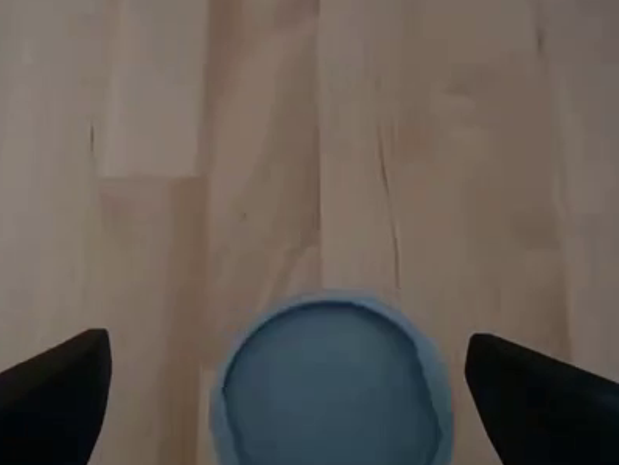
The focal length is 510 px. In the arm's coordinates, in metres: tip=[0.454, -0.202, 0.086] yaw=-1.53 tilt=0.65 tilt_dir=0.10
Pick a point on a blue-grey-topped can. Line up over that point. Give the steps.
Blue-grey-topped can: pixel (330, 412)
Going straight down, the gripper lands at: (297, 377)
Error right in the image ≈ 0.009 m
Error up in the image ≈ -0.009 m
Image right, in the arm's axes = (cos(yaw), sin(yaw)) = (cos(-1.53), sin(-1.53)) = (0.041, -0.999)
Image up, in the arm's axes = (-sin(yaw), cos(yaw)) = (0.999, 0.041)
Move = error right × image right + error up × image up = 0.009 × (0.041, -0.999) + (-0.009) × (0.999, 0.041) = (-0.009, -0.009) m
Goal = tip + move = (0.454, -0.202) + (-0.009, -0.009) = (0.445, -0.211) m
Length of the move = √((-0.009)² + (-0.009)²) = 0.013 m
Lined up to begin with (within 0.02 m)? 0.013 < 0.02, so yes
